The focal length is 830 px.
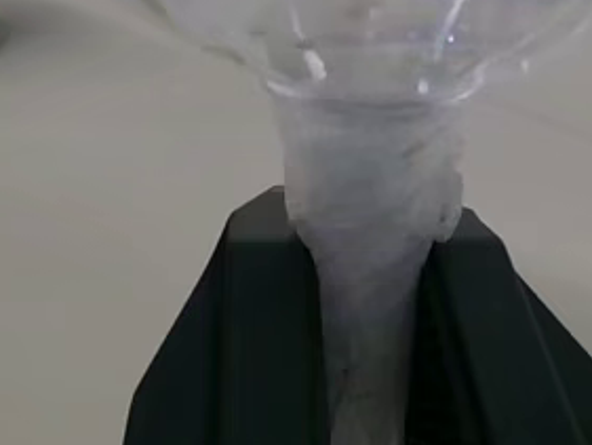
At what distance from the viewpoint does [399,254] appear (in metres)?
0.075

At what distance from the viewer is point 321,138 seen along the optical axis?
0.071 meters

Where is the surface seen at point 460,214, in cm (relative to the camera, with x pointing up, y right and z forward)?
(0.1, 1.5, 8.0)

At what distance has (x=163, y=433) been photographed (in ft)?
0.206

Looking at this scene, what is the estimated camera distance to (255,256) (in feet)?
0.243

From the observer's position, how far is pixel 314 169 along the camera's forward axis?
7.3cm

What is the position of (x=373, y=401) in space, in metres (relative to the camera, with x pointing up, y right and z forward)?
(-0.016, 0.007, 0.080)

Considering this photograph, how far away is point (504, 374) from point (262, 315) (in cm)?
1.9

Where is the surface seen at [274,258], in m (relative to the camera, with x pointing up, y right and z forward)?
(-0.003, -0.002, 0.074)

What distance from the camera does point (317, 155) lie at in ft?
0.236

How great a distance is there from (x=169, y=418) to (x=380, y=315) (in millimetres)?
23

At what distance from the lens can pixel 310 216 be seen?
7.5cm

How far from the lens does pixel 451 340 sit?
0.069m

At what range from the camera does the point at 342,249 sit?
0.075m
